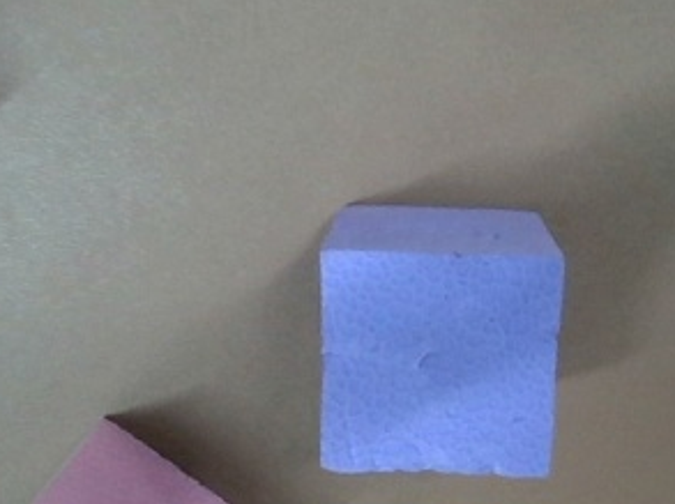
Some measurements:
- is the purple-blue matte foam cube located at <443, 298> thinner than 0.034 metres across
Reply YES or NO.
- NO
